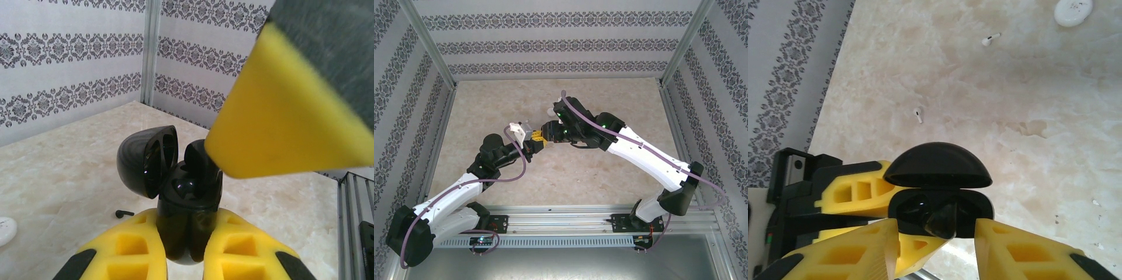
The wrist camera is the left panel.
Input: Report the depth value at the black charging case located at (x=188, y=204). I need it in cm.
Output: 7.9 centimetres.
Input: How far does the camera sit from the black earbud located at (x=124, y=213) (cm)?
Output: 40.8 centimetres.
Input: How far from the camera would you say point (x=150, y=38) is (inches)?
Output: 31.9 inches.
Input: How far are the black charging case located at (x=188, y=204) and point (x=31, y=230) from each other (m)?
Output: 0.387 metres.
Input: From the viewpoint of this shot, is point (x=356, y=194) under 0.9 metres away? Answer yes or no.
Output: Yes.
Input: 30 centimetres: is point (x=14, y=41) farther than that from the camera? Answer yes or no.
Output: Yes.
